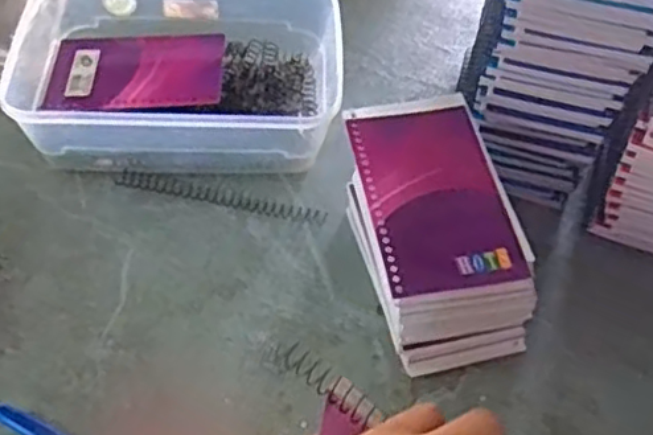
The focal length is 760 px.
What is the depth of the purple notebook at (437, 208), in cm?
46.1
